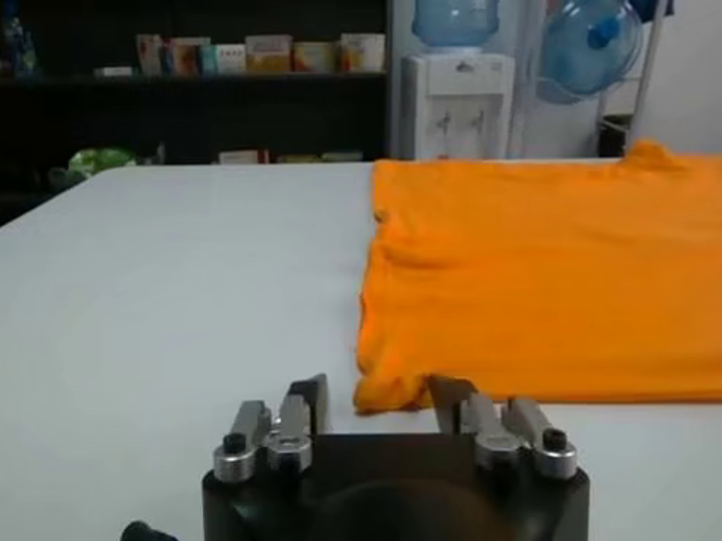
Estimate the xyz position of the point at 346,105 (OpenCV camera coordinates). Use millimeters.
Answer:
(-55, -604, 1772)

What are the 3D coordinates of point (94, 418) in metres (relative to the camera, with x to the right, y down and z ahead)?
(-0.114, 0.063, 0.204)

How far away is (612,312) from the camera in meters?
0.271

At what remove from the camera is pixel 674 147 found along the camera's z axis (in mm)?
1935

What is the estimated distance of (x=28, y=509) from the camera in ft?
0.543

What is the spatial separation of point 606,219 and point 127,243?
1.236 ft

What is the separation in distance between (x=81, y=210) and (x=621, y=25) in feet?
4.750

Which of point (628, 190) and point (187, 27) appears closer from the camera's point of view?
point (628, 190)

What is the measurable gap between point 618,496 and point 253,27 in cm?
181.2

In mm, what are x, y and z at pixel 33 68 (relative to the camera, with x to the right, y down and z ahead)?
(-1057, -650, 1533)

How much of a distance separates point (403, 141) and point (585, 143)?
76.0cm

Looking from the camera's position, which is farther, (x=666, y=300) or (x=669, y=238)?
(x=669, y=238)

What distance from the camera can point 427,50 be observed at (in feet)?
4.828

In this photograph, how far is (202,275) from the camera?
316mm

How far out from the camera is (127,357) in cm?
24.1

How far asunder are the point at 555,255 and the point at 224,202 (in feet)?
0.932

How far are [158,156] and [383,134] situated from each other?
0.833 metres

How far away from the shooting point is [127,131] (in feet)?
5.834

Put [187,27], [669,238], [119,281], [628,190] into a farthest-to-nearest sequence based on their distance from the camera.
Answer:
[187,27] → [628,190] → [669,238] → [119,281]

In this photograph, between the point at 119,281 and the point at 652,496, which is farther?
the point at 119,281

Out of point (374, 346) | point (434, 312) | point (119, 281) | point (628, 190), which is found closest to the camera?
point (374, 346)

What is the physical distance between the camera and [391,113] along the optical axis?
5.545 feet

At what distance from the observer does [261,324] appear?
10.44 inches
